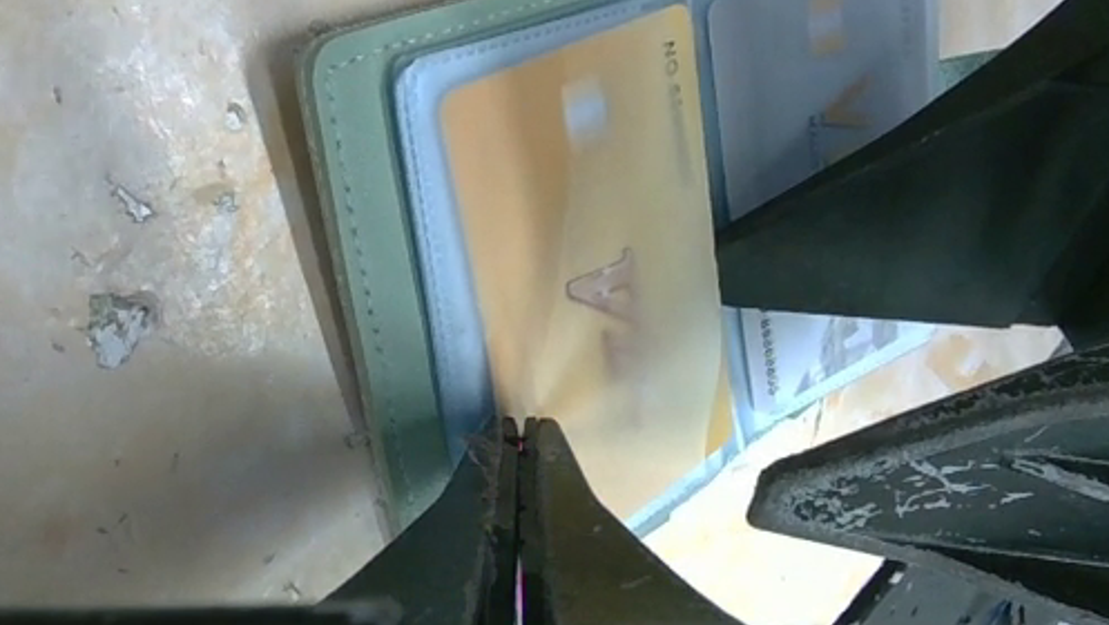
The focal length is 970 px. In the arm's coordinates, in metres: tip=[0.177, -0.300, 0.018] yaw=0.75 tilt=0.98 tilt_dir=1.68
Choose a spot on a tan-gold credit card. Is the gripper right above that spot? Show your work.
Tan-gold credit card: pixel (572, 128)
Where the gripper would land: (480, 430)
Error right in the image ≈ 0.011 m
Error up in the image ≈ 0.049 m
Image right, in the arm's axes = (cos(yaw), sin(yaw)) = (cos(0.75), sin(0.75)) = (0.732, 0.682)
Image up, in the arm's axes = (-sin(yaw), cos(yaw)) = (-0.682, 0.732)
Move = error right × image right + error up × image up = 0.011 × (0.732, 0.682) + 0.049 × (-0.682, 0.732) = (-0.025, 0.043) m
Goal = tip + move = (0.177, -0.300) + (-0.025, 0.043) = (0.152, -0.257) m
Distance to move = √((-0.025)² + 0.043²) = 0.050 m
Lined up (within 0.02 m)? 0.050 ≥ 0.02, so no
